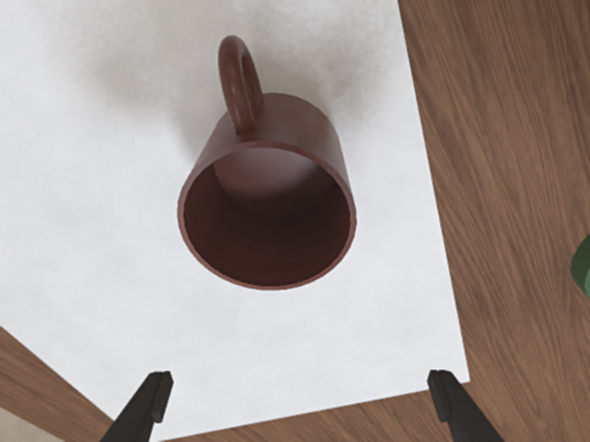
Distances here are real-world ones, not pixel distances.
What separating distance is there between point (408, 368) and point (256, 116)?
29.4cm

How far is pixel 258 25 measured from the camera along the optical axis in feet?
0.645

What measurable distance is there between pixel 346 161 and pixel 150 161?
0.127 meters

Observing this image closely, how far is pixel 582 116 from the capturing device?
0.222 metres

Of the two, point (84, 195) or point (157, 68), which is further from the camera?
point (84, 195)

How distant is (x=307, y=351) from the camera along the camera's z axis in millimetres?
346

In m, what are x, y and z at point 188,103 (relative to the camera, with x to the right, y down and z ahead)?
(-0.063, -0.070, 0.219)

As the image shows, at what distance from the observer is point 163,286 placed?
0.990 feet

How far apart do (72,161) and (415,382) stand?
358mm

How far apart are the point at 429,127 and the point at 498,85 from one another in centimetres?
4.2

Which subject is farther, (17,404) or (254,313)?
(17,404)

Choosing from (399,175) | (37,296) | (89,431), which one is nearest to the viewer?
(399,175)

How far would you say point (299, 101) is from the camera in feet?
0.687

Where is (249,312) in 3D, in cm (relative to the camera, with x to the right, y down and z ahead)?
(-3.9, 7.9, 31.8)

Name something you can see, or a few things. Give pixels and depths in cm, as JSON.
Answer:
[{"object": "mug", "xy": [266, 191], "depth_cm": 24.8}]

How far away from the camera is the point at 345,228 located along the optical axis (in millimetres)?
189

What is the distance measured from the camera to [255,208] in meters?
0.255

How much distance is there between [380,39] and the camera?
0.200 m
